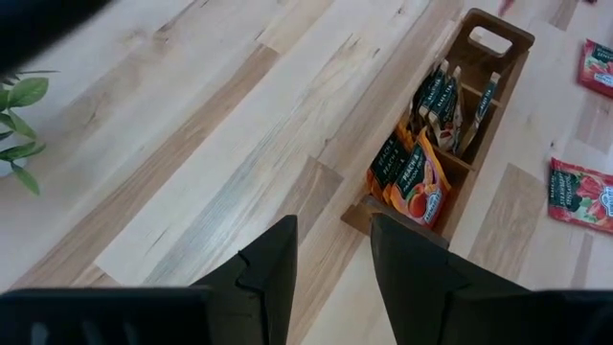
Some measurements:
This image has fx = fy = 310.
how far do I still have to push forward to be even with the wooden tray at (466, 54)
Measure in mm.
Approx. 269mm.

How far past the fingertips, in the pointing direction, is the red sachet at (579, 186)? Measure in mm.
Approx. 191mm.

How far is the wooden tray laterally from where the fingertips are? Measure in mm.
164mm right.

How far does the red sachet at (579, 186) sit to either side of the jaws? Measure in mm.
262mm right.

To point directly at the wooden tray, which way does the arm need to shift in the wrist camera view, upward or downward?
Up.

